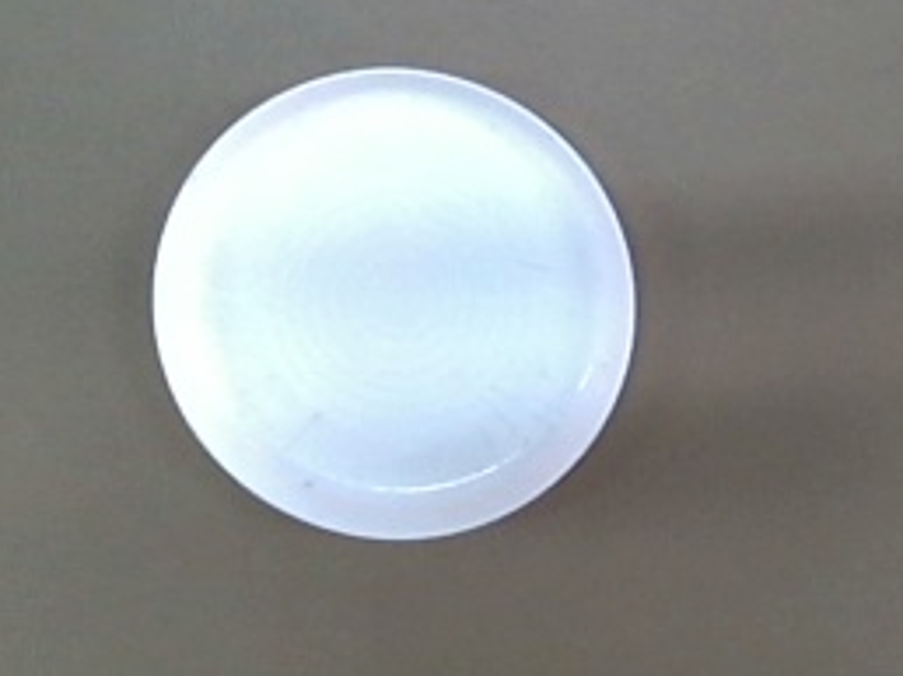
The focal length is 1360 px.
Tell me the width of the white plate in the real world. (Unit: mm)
183
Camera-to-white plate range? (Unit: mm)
530
